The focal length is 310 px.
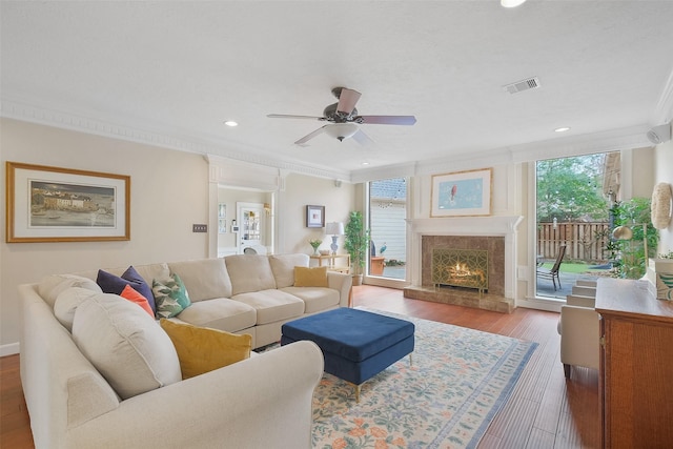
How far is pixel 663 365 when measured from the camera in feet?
4.39

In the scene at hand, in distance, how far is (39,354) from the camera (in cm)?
125

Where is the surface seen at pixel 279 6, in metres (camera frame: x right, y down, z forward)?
(-0.32, -1.23, 1.74)

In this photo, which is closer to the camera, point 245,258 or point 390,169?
point 245,258

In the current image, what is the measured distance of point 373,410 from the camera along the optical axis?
2111mm

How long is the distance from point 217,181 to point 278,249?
1.59m

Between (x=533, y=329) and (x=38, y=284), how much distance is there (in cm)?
487

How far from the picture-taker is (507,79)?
256 centimetres

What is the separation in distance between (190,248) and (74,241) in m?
1.24

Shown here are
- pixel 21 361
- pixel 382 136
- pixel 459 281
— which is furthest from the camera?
pixel 459 281

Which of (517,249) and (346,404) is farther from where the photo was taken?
(517,249)

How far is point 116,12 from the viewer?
179 cm

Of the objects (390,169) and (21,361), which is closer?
(21,361)

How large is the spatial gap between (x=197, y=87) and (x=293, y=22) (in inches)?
52.4

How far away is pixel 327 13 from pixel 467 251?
4.49 m

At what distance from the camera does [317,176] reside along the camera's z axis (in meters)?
6.07

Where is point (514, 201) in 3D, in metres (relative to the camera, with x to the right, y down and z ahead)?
(2.81, -0.37, 4.84)

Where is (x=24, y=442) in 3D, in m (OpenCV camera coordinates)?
(-1.83, 1.28, 1.80)

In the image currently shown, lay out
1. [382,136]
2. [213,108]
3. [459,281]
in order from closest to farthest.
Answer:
[213,108] < [382,136] < [459,281]

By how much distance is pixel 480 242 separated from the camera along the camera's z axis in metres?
5.14

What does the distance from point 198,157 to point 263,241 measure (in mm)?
3391

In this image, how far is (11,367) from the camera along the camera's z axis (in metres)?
2.71

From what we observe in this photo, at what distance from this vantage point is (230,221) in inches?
265
